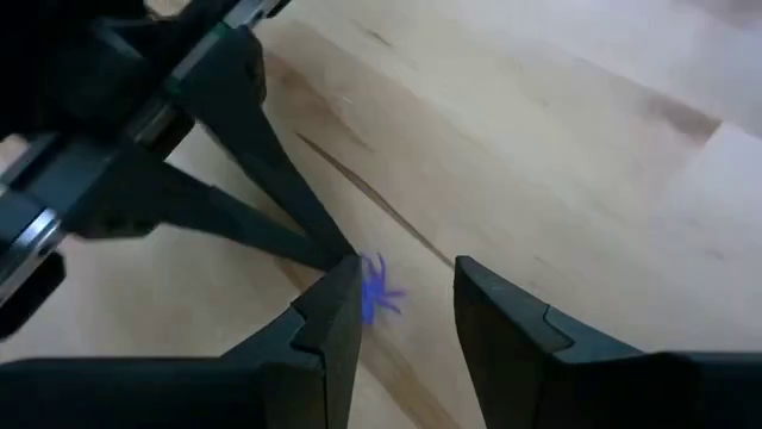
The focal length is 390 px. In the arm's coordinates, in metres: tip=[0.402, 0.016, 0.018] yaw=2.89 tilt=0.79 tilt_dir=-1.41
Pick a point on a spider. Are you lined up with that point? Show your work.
Spider: pixel (379, 293)
Where the gripper would land if it went straight down: (437, 290)
Gap right in the picture ≈ -0.021 m
Gap up in the picture ≈ 0.000 m
Picture right, in the arm's axes = (cos(yaw), sin(yaw)) = (cos(2.89), sin(2.89)) = (-0.969, 0.249)
Picture up, in the arm's axes = (-sin(yaw), cos(yaw)) = (-0.249, -0.969)
Move = gap right × picture right + gap up × picture up = -0.021 × (-0.969, 0.249) + 0.000 × (-0.249, -0.969) = (0.020, -0.005) m
Goal = tip + move = (0.402, 0.016) + (0.020, -0.005) = (0.422, 0.011) m
Distance to move = √(0.020² + (-0.005)²) = 0.021 m
Lined up (within 0.02 m)? 0.021 ≥ 0.02, so no
